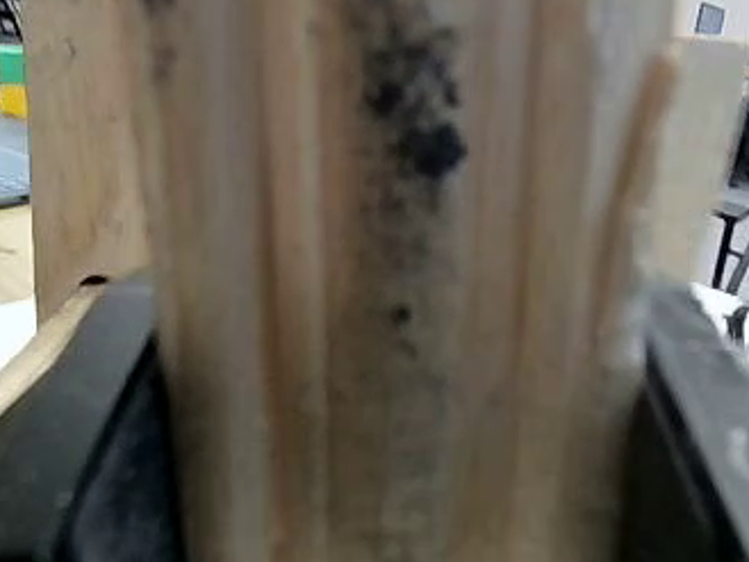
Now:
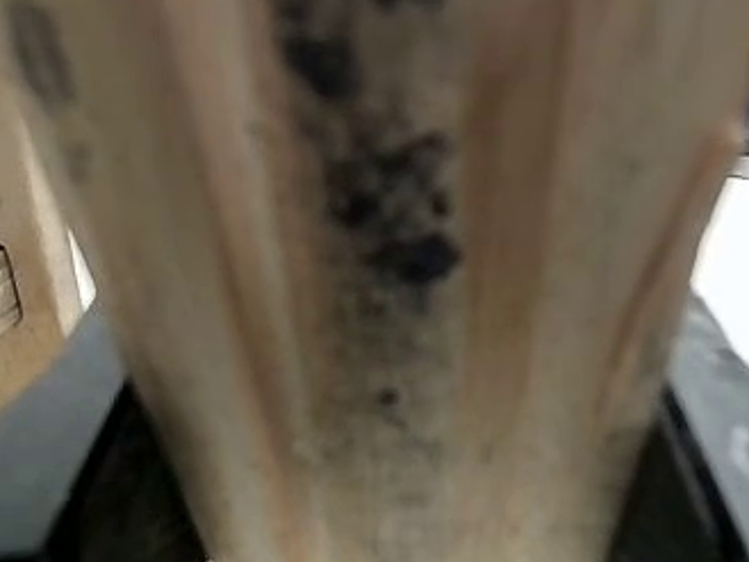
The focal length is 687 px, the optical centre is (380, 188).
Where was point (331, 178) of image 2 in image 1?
moved
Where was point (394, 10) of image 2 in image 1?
moved
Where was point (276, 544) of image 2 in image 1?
moved
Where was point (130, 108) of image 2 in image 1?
moved
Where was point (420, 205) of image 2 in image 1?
moved
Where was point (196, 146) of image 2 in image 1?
moved
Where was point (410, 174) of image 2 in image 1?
moved
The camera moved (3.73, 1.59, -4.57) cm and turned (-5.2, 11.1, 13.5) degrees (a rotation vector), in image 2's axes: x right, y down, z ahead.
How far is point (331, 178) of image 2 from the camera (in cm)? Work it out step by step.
In image 1: it moved, so can't triangulate
Depth by eye ≈ 5.1 cm
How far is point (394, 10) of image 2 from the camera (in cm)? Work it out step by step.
In image 1: it moved, so can't triangulate
Depth by eye ≈ 4.5 cm
